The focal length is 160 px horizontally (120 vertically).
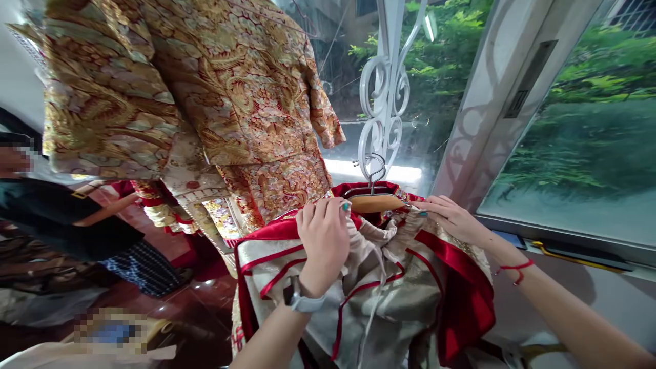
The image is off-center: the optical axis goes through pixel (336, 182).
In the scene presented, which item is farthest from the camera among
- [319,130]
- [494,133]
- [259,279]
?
[319,130]

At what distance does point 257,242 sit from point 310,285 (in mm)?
112

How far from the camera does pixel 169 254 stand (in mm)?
1622

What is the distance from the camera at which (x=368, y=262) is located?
1.180 ft

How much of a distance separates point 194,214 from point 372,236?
610 mm

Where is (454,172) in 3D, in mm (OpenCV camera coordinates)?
(407, -46, 568)

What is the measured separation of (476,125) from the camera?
1.502 ft

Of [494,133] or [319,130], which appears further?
[319,130]

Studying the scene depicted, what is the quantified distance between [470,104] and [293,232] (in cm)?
59.8

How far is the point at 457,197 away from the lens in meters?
0.613

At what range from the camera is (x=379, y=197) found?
280mm

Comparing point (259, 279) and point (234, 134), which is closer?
point (259, 279)

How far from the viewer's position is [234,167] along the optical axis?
412 millimetres

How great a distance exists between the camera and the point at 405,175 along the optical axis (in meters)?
1.138

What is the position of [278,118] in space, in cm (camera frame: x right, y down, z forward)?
(-15.7, -22.7, 43.9)

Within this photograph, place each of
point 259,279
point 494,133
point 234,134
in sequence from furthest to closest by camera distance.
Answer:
1. point 494,133
2. point 234,134
3. point 259,279

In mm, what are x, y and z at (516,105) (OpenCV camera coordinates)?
(435, -248, 398)

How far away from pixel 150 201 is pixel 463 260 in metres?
0.807

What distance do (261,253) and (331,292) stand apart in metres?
0.190

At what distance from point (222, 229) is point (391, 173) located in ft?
3.332

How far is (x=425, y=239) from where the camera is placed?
0.332 metres

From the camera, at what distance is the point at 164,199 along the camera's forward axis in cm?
53.8
